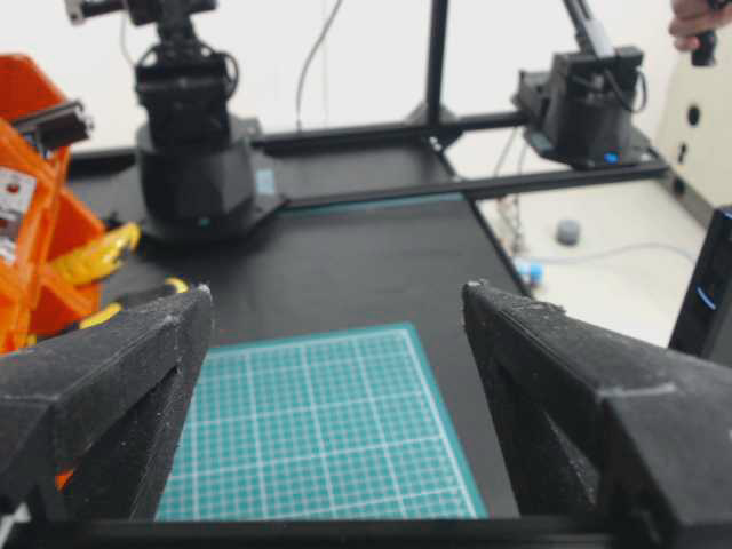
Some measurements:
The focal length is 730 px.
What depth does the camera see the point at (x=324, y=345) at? Roughly 667 millimetres.
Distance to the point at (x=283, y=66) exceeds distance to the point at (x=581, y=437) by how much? Roughly 2010 millimetres.
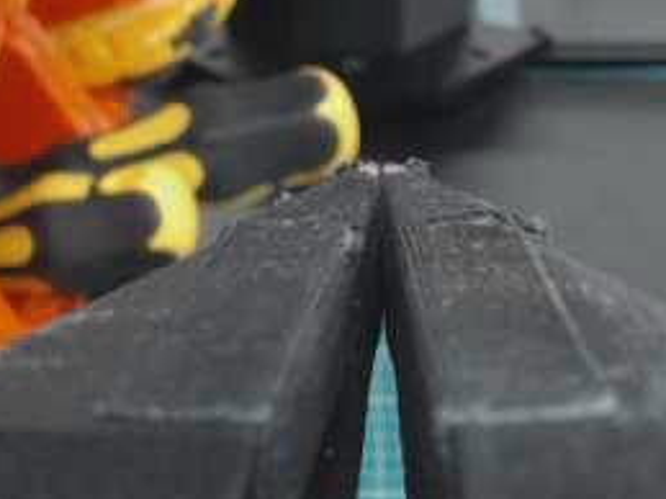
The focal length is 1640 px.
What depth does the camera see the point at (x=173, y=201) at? Roughly 377 millimetres.
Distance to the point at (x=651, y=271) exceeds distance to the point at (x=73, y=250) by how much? Roughly 294 millimetres.
